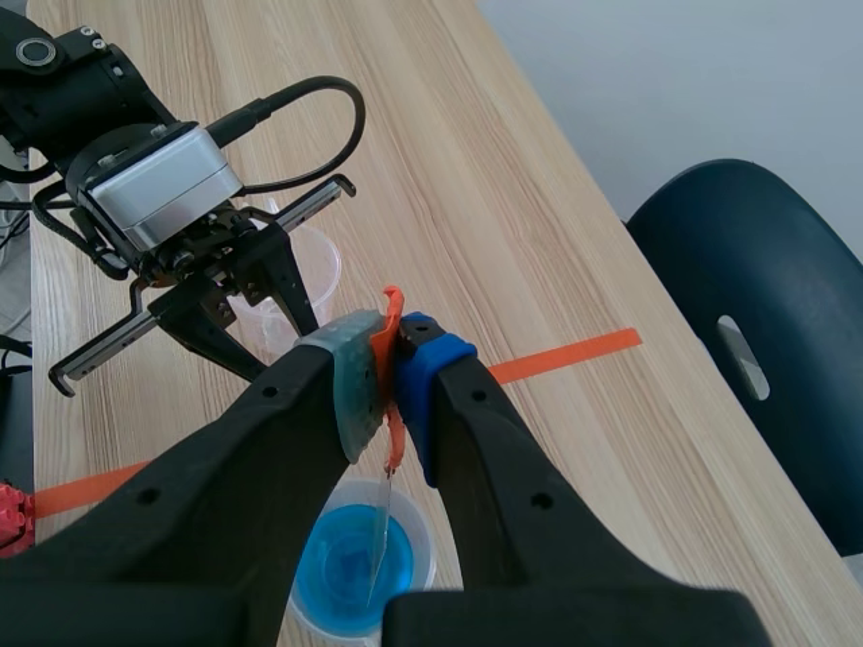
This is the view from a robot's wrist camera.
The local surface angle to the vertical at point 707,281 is 17°.
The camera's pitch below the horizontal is 60°.
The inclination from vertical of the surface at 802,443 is 12°.
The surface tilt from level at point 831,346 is 53°.
